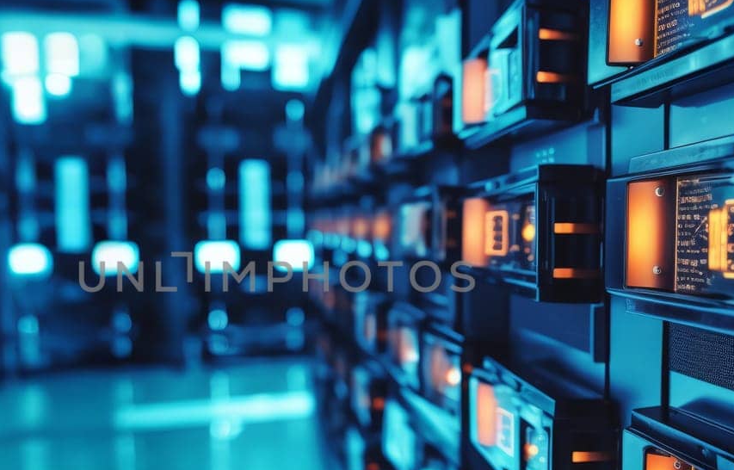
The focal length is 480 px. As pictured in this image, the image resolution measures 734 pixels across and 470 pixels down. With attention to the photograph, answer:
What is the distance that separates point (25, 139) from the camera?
231 inches

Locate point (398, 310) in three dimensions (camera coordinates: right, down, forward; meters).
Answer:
(0.12, 0.37, 2.33)

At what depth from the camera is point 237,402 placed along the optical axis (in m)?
5.17

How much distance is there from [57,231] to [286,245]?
3.21m

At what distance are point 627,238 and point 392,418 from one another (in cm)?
170

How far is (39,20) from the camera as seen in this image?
227 inches

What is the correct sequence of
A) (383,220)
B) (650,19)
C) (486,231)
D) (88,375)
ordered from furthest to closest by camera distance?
(88,375)
(383,220)
(486,231)
(650,19)

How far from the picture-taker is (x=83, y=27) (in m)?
5.97

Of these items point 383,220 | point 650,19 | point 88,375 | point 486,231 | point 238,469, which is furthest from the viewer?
point 88,375

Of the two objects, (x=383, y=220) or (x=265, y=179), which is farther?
(x=265, y=179)

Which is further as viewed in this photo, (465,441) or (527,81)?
(465,441)

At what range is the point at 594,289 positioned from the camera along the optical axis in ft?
4.02

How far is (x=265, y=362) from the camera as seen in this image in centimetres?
664

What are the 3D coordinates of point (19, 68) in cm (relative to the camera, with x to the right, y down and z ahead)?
(-468, -223, 586)

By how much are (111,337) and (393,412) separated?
5326 millimetres

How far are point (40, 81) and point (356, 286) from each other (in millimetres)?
5673

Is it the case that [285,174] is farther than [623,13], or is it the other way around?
[285,174]

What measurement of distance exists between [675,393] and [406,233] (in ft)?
4.16

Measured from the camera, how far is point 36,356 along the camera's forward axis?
227 inches

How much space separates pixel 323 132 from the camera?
193 inches

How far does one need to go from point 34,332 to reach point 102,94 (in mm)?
3447

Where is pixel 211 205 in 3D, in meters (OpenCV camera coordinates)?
(-2.30, -0.41, 6.70)

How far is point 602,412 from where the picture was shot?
1.22 m
